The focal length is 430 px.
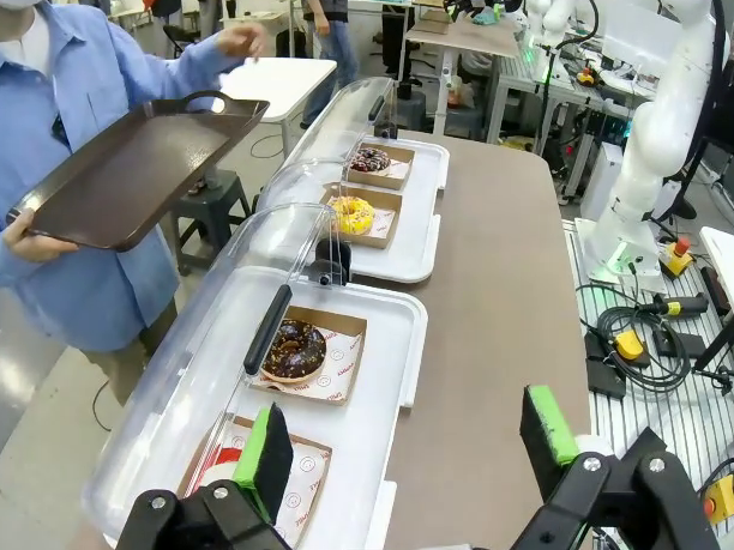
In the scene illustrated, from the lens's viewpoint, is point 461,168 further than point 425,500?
Yes

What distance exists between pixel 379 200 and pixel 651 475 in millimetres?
846

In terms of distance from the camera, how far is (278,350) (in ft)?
1.89

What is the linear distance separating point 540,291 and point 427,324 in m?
0.26

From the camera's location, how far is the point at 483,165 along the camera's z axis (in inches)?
45.27

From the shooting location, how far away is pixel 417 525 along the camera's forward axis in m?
0.44

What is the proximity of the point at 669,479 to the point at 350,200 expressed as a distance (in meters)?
0.83

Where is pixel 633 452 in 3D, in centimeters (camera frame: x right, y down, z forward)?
(53.0, 34.8, 69.8)

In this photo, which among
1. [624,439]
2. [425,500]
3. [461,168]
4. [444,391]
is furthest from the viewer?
[461,168]

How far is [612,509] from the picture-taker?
0.310 ft

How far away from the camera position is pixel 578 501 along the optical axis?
89mm

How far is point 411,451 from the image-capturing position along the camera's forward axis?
50.8 cm

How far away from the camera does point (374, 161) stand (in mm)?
1029

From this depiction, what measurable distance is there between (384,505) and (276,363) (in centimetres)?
23.1

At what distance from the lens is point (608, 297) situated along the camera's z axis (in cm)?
109.3

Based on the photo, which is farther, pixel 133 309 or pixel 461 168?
pixel 461 168

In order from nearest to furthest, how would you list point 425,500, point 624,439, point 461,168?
point 425,500 → point 624,439 → point 461,168

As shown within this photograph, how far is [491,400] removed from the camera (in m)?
0.58

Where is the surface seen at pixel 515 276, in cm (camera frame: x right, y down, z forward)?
(28.5, 0.2, 80.4)

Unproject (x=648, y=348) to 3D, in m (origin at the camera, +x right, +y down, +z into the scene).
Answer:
(0.724, 0.185, 0.946)

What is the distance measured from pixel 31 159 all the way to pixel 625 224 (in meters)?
1.36

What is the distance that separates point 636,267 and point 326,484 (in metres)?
1.16

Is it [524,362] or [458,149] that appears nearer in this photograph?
[524,362]
